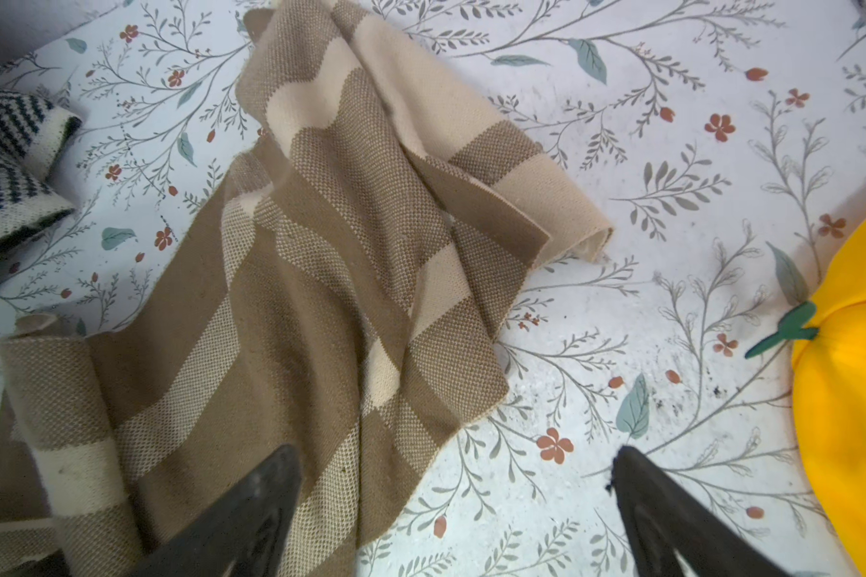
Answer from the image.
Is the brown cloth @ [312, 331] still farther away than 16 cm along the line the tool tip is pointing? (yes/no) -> No.
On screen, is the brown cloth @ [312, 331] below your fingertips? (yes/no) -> No.
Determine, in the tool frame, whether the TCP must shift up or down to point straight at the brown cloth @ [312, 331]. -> Down.
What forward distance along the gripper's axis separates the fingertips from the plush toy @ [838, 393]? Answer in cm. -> 5.3 cm.
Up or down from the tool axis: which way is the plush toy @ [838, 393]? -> Down.
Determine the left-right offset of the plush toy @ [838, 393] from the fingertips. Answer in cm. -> Right: 17.9 cm.
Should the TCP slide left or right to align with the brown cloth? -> Left.
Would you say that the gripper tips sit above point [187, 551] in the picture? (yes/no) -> Yes.
